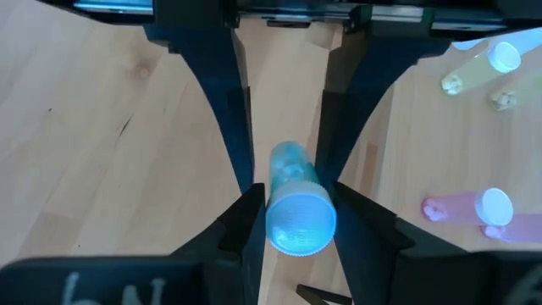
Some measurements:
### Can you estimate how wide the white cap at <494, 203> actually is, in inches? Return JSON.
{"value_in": 1.1}

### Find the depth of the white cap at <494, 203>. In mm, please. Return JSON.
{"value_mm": 198}

